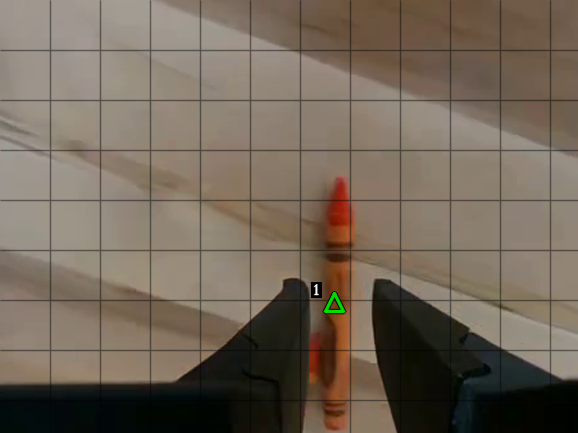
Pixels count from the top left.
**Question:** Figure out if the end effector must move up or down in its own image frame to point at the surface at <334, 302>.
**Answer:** down

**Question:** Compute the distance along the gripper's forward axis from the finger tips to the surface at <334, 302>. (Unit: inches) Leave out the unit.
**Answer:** 0.8

